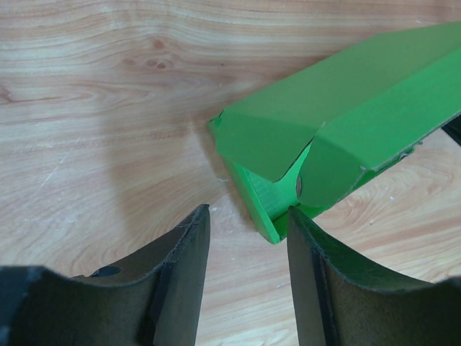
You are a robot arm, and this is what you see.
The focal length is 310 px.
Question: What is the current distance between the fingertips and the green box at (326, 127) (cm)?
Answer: approx 6.5 cm

